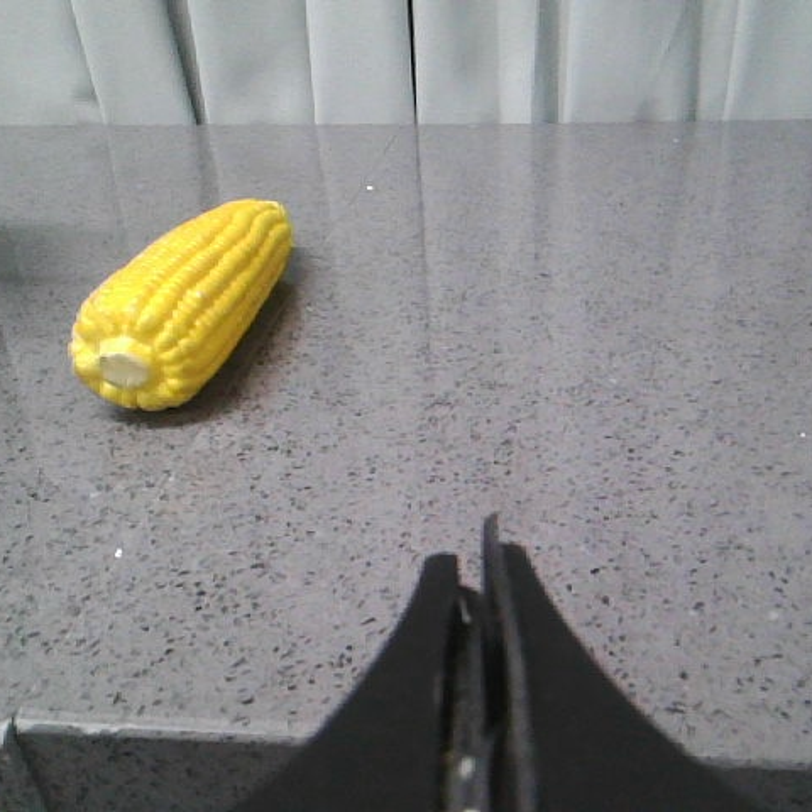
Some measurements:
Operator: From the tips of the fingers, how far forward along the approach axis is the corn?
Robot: The forward offset of the corn from the gripper's fingertips along the approach axis is 17.6 cm.
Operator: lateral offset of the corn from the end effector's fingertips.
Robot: To be in line with the corn, the fingertips should slide 10.8 cm left.
